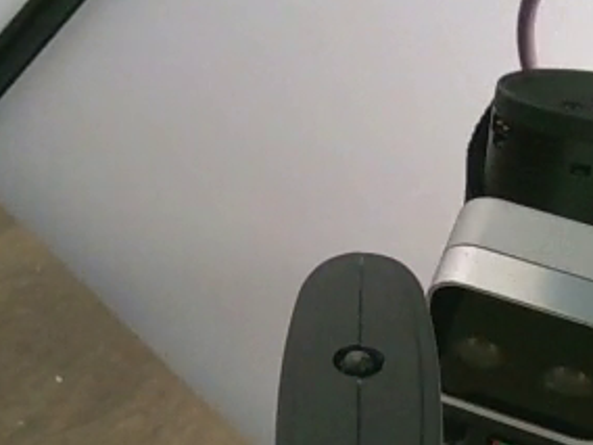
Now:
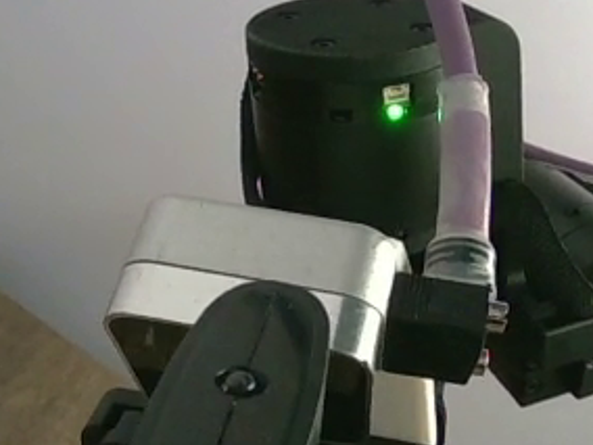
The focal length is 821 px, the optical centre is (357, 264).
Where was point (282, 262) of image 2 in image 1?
moved
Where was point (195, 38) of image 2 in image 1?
[330, 100]
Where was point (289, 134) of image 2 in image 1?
moved
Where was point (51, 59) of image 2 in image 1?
[194, 107]
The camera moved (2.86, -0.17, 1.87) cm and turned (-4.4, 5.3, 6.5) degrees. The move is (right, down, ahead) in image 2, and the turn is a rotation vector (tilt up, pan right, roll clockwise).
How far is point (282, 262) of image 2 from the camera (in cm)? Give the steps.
In image 1: it moved, so can't triangulate
Depth by eye ≈ 12.5 cm
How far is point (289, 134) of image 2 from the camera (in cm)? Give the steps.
In image 1: it moved, so can't triangulate
Depth by eye ≈ 19.8 cm
